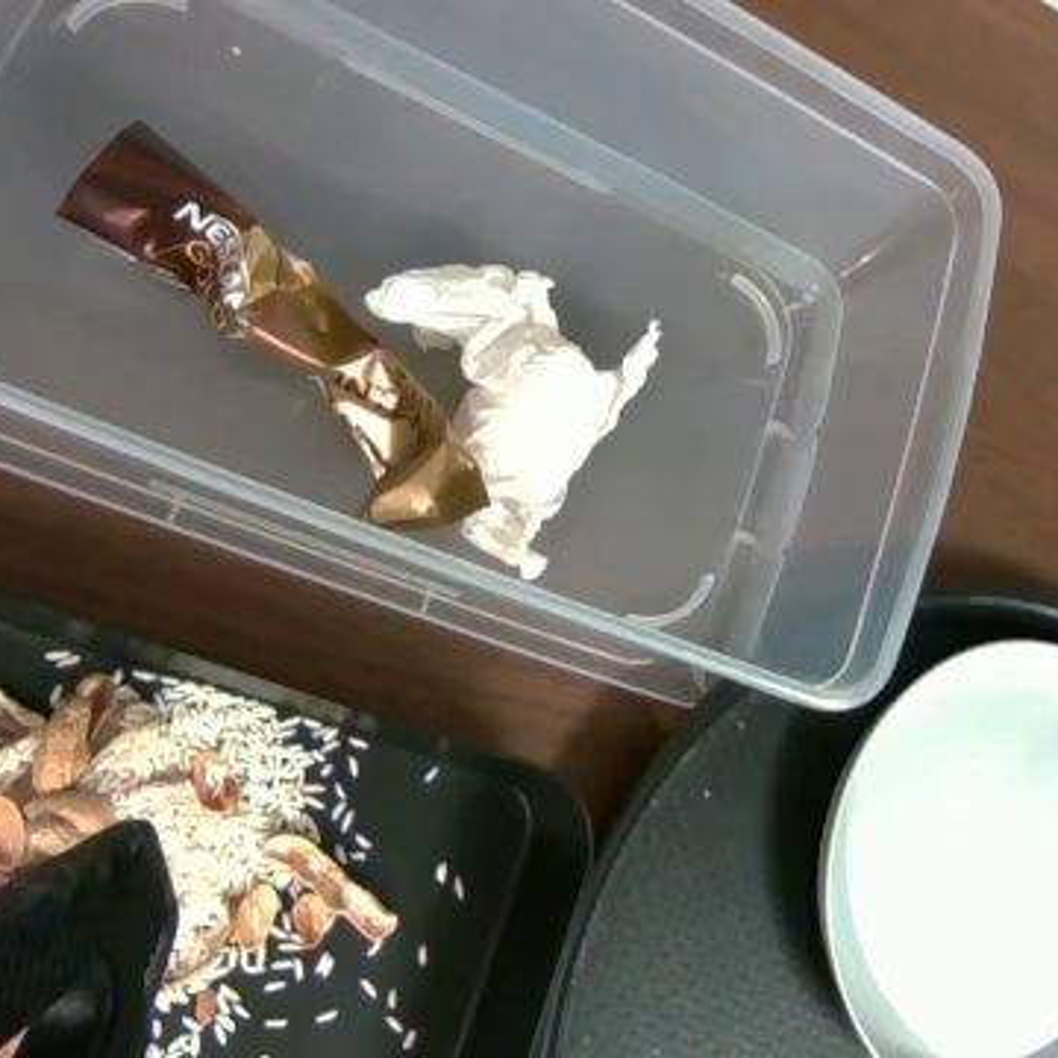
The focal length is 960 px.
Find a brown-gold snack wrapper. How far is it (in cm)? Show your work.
Location: (148, 204)
Edges: (99, 157), (464, 515)
Span in the image = √((464 - 99)² + (515 - 157)²) = 511 px
Real span ≈ 14.5 cm
Depth = focal length × real span / span in the image = 960 × 14.5 / 511 = 27.2 cm
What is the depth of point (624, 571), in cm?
35.4
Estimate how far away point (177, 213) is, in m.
0.280
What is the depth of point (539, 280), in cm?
32.2
